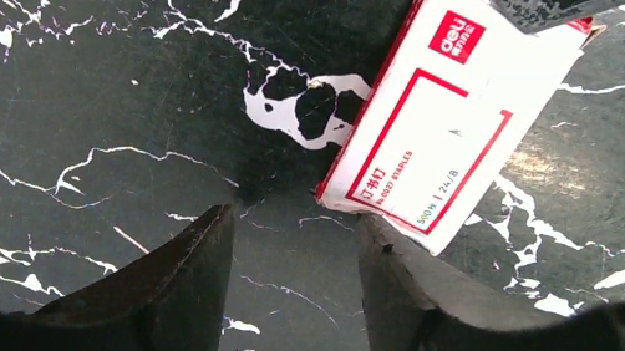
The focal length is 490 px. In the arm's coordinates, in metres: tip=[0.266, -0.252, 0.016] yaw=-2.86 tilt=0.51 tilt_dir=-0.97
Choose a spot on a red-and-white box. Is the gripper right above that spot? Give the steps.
Red-and-white box: pixel (465, 84)
Going straight down, the gripper lands at: (296, 207)
Offset right in the image ≈ 0.044 m
Offset up in the image ≈ 0.045 m
Image right, in the arm's axes = (cos(yaw), sin(yaw)) = (cos(-2.86), sin(-2.86)) = (-0.961, -0.278)
Image up, in the arm's axes = (-sin(yaw), cos(yaw)) = (0.278, -0.961)
Move = offset right × image right + offset up × image up = 0.044 × (-0.961, -0.278) + 0.045 × (0.278, -0.961) = (-0.030, -0.055) m
Goal = tip + move = (0.266, -0.252) + (-0.030, -0.055) = (0.236, -0.307) m
Length of the move = √((-0.030)² + (-0.055)²) = 0.063 m
Lined up (within 0.02 m)? 0.063 ≥ 0.02, so no
